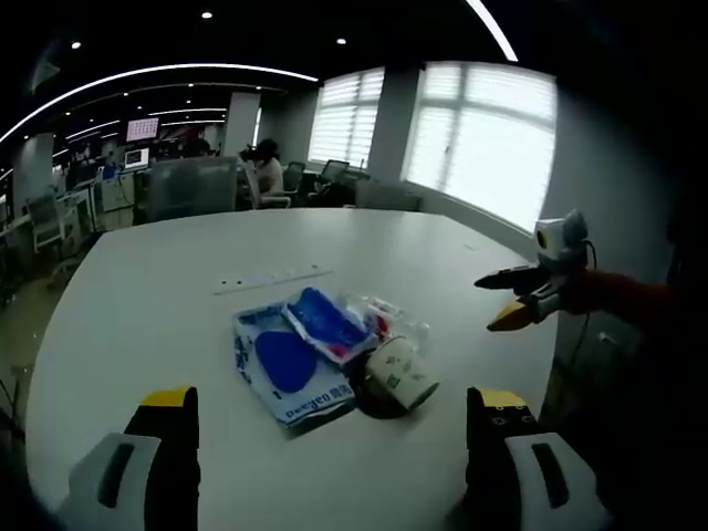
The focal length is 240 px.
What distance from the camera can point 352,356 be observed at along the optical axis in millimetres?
321

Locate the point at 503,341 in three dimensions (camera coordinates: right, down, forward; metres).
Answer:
(0.380, 0.142, 0.445)

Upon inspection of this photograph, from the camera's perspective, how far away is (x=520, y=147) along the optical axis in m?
1.549

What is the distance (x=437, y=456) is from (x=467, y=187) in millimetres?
2705

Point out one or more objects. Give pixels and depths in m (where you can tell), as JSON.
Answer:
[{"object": "blue-and-white wipes packet", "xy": [285, 367], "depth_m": 0.303}, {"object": "paper cup", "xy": [401, 374], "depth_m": 0.277}, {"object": "blue tissue pack", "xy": [326, 321], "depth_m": 0.367}, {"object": "white table", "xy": [155, 310], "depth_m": 0.346}, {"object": "flat white strip", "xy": [271, 279], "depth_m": 0.514}, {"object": "black cable", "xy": [374, 405]}]

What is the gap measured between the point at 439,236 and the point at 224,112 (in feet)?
22.047

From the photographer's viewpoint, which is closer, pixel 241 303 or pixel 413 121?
pixel 241 303

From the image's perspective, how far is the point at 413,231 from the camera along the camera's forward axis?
1.080 meters

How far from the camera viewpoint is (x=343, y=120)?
3.788 m

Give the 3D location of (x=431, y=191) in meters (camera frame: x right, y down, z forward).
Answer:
(1.113, -1.097, 2.621)

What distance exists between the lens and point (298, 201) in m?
2.853

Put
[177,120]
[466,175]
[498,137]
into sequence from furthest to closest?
[177,120]
[466,175]
[498,137]

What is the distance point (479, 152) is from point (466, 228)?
4.161ft

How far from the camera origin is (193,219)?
0.787m

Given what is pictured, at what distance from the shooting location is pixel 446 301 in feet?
1.832

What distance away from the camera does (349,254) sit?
0.699 m

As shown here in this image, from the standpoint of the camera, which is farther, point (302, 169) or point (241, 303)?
point (302, 169)

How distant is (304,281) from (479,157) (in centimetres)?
255.3
